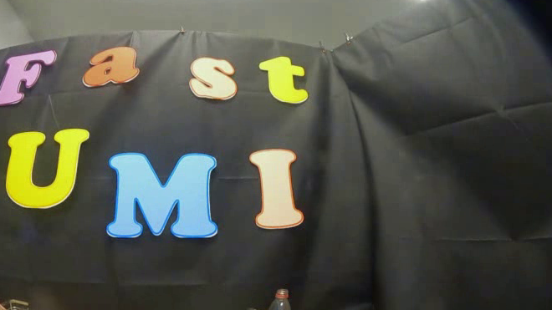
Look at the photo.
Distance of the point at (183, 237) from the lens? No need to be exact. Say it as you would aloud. thirty inches
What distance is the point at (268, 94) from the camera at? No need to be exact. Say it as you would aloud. forty-three inches
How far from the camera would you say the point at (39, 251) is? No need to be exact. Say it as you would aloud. twenty-two inches
